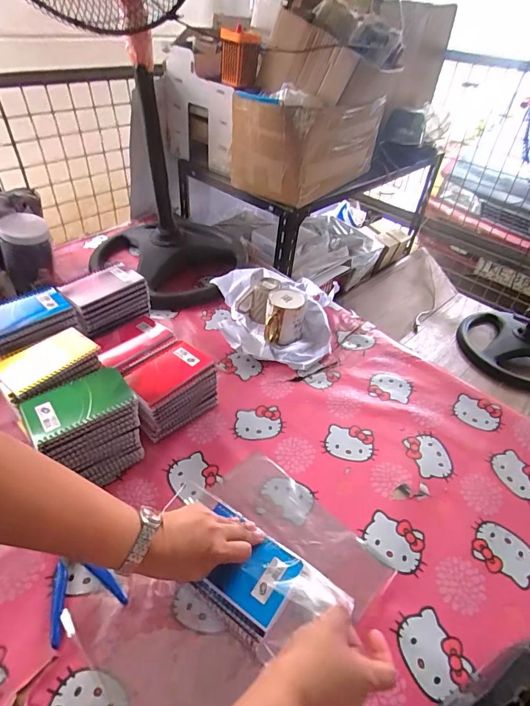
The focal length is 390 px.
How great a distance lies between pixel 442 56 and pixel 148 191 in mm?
1118

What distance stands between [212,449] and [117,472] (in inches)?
5.75

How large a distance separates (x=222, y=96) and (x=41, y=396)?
807mm

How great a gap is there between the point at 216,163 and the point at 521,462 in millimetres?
1073

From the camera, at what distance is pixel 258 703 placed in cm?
29.3

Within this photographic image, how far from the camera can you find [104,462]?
565mm

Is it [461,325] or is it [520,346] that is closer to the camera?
[520,346]

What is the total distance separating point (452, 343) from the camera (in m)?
1.416

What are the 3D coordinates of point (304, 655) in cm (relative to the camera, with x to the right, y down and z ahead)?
(3.4, 25.6, 33.2)

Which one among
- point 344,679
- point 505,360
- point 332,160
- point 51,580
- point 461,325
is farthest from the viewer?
point 461,325

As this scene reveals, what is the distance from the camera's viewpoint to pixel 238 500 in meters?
0.578

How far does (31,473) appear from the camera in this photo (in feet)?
1.126

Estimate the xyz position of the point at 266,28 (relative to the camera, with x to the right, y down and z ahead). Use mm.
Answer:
(5, -877, 1059)

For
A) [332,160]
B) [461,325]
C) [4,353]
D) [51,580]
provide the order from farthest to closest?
[461,325]
[332,160]
[4,353]
[51,580]

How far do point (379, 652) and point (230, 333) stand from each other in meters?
0.555

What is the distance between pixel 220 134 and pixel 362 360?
2.342 ft

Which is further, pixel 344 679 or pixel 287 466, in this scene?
pixel 287 466

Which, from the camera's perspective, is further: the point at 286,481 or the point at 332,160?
the point at 332,160

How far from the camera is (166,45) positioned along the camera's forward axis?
94.2 cm

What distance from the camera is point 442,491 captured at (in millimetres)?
607

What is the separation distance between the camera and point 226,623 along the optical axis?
463 millimetres

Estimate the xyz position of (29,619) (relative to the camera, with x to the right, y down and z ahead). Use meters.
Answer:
(-0.274, 0.309, 0.455)

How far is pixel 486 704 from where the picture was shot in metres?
0.362
